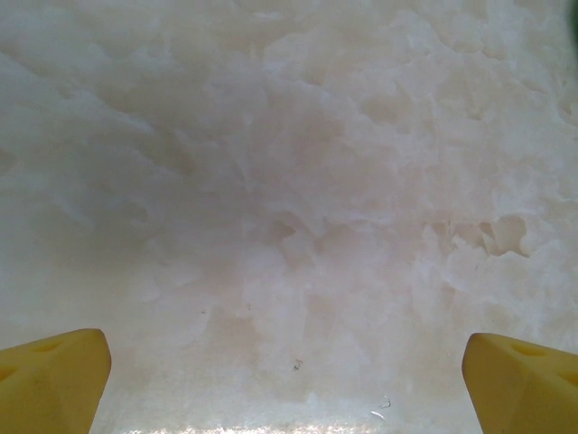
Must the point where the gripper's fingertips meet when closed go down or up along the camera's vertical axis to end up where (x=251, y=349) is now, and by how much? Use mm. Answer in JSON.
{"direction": "down", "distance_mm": 27}

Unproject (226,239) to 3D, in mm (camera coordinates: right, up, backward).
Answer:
(-26, -9, -166)

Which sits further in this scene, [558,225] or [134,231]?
[558,225]

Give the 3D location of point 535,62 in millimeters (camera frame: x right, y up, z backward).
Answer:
(173, 108, -241)

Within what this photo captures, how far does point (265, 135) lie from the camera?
175mm

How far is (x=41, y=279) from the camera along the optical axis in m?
0.141

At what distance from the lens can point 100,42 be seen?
0.153 m

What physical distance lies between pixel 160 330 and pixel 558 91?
0.978ft

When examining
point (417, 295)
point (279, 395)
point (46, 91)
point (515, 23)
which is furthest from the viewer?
point (515, 23)

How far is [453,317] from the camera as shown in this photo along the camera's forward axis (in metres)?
0.207

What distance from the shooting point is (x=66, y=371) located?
78 millimetres

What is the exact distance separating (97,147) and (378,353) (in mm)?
170

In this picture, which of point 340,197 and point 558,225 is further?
point 558,225

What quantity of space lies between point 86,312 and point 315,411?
0.385 ft

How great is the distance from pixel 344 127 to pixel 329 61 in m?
0.037

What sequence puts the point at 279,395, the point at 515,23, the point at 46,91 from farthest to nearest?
the point at 515,23 > the point at 279,395 > the point at 46,91

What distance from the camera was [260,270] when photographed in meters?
0.171

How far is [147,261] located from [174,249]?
13mm

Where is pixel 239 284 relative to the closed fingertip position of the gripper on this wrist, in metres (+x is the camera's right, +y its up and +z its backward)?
(-0.021, 0.004, -0.074)

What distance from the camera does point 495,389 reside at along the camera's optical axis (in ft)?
0.269

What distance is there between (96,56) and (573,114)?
304mm

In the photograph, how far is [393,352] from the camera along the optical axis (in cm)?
19.3

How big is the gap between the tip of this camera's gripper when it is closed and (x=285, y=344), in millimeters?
83

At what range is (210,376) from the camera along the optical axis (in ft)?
0.527

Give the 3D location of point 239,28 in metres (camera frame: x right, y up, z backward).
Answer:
(-0.021, 0.094, -0.174)

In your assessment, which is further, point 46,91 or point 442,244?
point 442,244

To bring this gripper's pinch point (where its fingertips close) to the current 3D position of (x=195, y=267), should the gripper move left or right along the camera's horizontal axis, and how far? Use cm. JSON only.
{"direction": "left", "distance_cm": 4.0}
